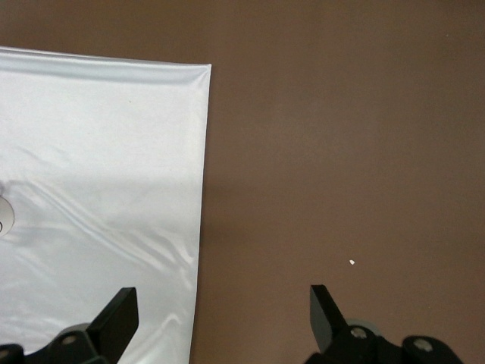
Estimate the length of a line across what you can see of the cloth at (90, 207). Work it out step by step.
Physical size: about 36.1 cm
Endpoints: (9, 202), (200, 214)
Apparent size = sqrt((200 - 9)^2 + (214 - 202)^2) = 191 px
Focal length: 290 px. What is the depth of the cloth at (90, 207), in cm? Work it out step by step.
Distance from the camera = focal length * physical size / apparent size = 290 * 36.1 / 191 = 54.8 cm
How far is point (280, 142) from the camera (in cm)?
55.0
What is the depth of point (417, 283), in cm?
57.3
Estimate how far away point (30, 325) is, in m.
0.56
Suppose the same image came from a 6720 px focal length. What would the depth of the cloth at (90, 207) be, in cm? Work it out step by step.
Distance from the camera = focal length * physical size / apparent size = 6720 * 36.1 / 191 = 1270.1 cm
